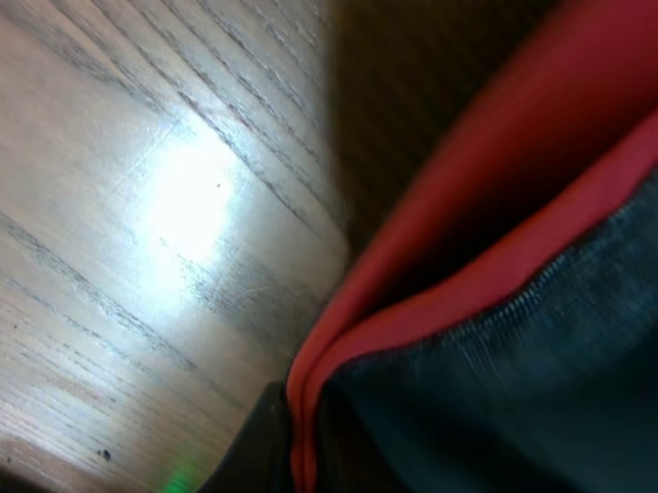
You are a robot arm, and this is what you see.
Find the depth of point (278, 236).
Approximately 138 millimetres
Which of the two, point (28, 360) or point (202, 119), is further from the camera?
Point (28, 360)
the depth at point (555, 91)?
Approximately 109 millimetres
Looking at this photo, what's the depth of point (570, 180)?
Approximately 119 millimetres
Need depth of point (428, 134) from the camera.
Approximately 123 millimetres
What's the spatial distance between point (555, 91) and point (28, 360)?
Approximately 196 millimetres
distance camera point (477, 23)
Approximately 110 millimetres
